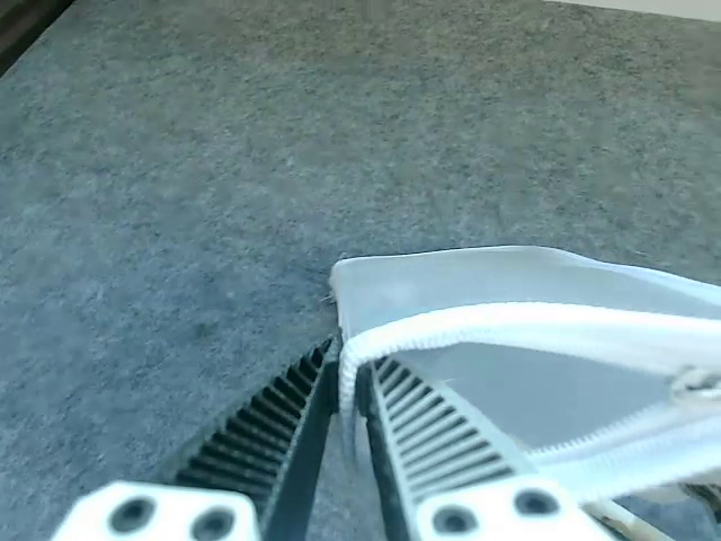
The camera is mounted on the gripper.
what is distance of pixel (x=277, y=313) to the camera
298 mm
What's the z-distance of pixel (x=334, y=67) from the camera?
398 mm
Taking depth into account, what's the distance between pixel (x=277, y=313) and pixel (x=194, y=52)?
252 mm
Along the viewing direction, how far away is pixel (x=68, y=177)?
360 mm
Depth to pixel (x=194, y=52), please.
416 mm
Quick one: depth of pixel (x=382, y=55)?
401 mm
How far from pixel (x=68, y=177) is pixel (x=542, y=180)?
327 mm
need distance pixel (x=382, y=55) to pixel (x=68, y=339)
300 mm
